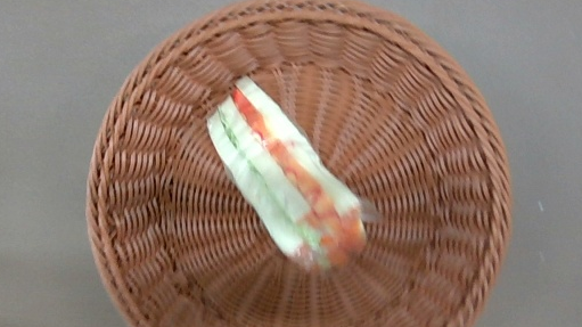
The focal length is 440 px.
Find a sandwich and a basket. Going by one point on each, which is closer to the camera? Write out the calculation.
Sandwich: at (285, 182), depth ≈ 24.4 cm
Basket: at (147, 267), depth ≈ 34.1 cm
Depths: 24.4 < 34.1
Answer: sandwich
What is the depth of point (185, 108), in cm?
32.5
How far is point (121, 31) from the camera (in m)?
0.332
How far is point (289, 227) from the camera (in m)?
0.232
